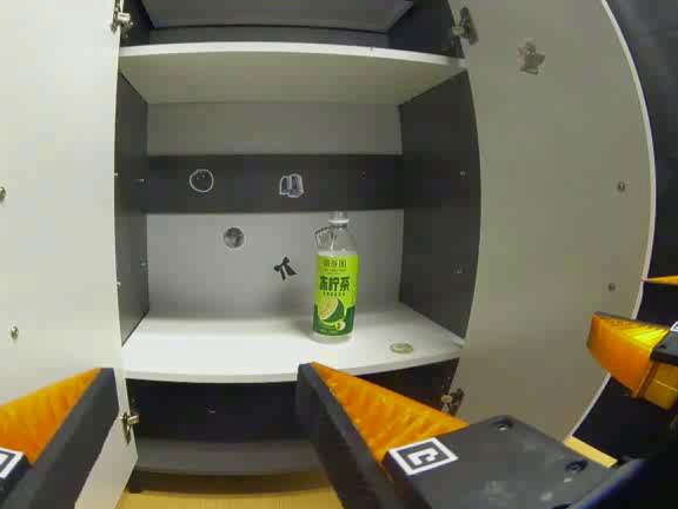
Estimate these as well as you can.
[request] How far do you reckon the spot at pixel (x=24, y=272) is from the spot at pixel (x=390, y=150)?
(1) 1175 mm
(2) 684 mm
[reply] 2
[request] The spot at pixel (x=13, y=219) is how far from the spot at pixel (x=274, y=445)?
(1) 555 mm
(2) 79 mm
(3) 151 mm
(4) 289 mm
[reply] 1
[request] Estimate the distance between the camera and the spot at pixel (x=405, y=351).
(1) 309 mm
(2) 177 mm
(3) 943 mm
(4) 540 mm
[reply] 4
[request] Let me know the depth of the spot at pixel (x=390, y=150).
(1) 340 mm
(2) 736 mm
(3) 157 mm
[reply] 2
